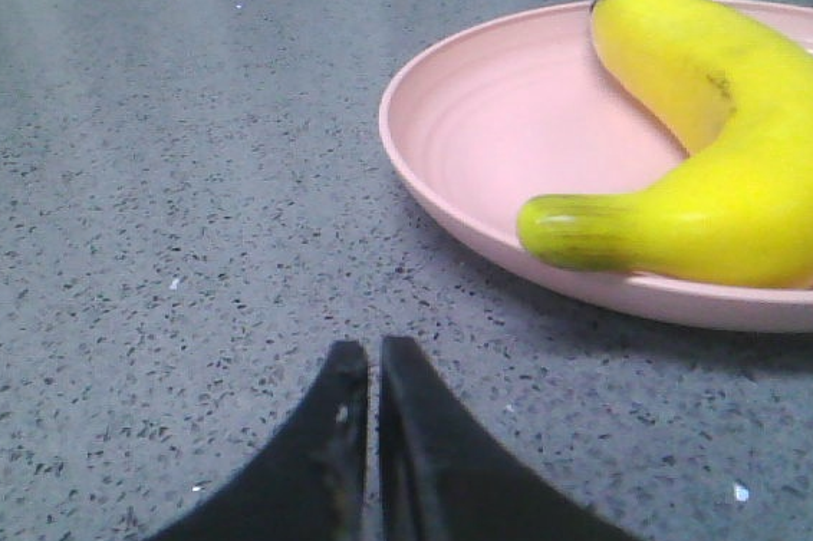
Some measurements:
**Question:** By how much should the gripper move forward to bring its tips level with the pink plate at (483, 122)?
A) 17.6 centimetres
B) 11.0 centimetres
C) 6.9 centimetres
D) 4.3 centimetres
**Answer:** A

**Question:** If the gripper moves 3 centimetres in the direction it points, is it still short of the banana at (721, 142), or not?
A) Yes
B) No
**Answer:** A

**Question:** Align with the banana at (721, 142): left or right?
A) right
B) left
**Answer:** A

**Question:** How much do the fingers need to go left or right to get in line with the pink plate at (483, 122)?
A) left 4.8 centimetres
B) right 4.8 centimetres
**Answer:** B

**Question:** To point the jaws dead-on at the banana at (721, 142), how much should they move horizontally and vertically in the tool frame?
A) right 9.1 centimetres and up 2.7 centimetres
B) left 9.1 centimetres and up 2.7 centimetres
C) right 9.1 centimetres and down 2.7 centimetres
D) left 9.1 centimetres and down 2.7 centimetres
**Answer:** A

